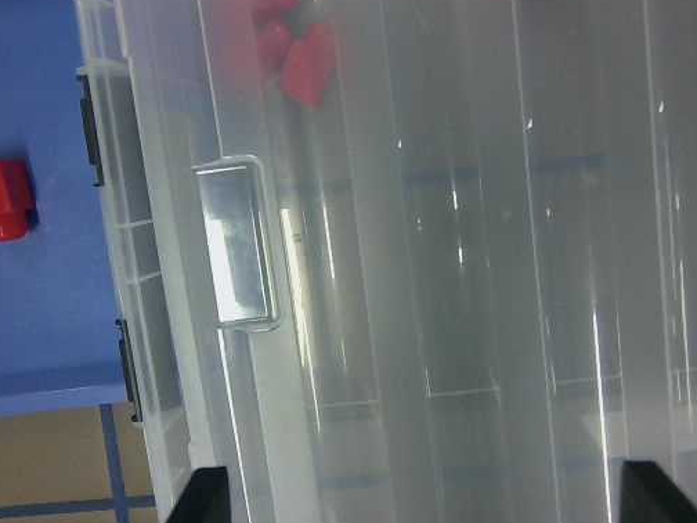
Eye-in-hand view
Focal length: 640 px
Which one is less deep in the scene, pixel (3, 165) or pixel (320, 74)?
Answer:
Pixel (320, 74) is nearer the lens.
Find the distance between pixel (109, 515) and the camera.
Answer:
The depth is 0.532 m.
Work out how far pixel (65, 165) is from the camera's viewpoint.
Answer:
Somewhere near 0.485 m.
Let me know the depth of pixel (62, 201).
Answer:
It's roughly 0.490 m from the lens.
